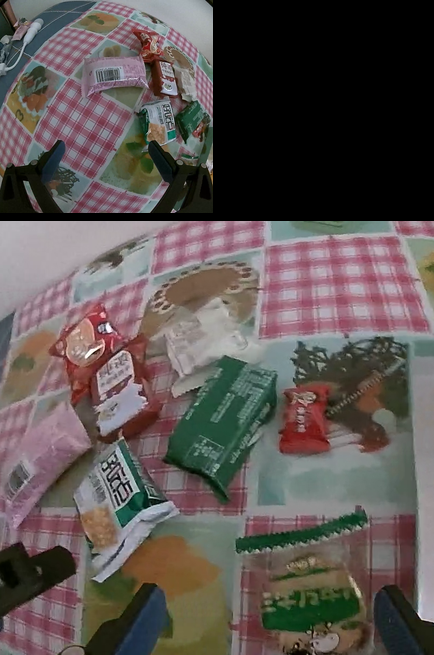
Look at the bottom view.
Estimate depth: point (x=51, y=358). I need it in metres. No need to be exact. It's about 0.35 metres away.
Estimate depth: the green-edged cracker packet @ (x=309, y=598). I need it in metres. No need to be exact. It's about 0.12 metres away.
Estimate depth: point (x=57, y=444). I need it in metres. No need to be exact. It's about 0.23 metres away.
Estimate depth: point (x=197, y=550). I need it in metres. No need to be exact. It's about 0.18 metres away.
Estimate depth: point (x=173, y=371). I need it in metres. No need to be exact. It's about 0.25 metres away.
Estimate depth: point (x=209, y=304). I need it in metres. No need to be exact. It's about 0.26 metres away.
